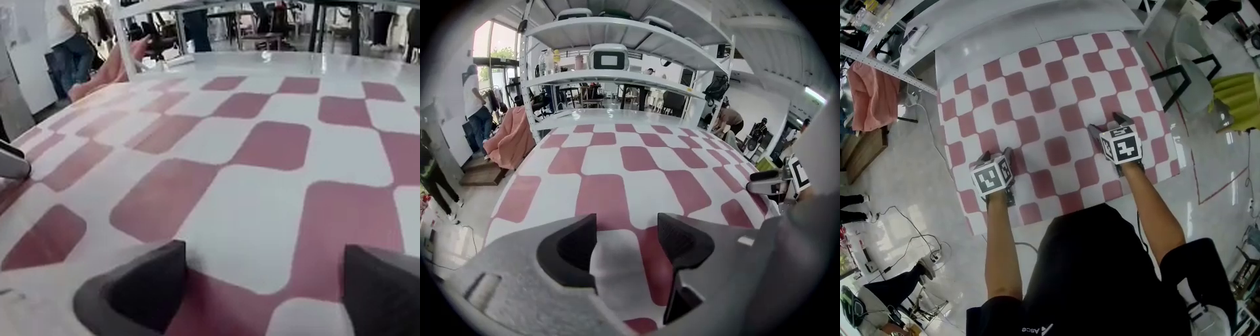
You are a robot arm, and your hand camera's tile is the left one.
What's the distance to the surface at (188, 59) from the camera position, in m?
Approximately 1.192 m
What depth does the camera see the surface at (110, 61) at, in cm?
Approximately 186.8 cm
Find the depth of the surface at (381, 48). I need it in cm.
Approximately 285.9 cm
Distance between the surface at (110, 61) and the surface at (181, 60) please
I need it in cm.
Approximately 115.3 cm
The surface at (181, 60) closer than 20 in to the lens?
No
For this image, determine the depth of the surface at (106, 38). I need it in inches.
Approximately 151.1 in
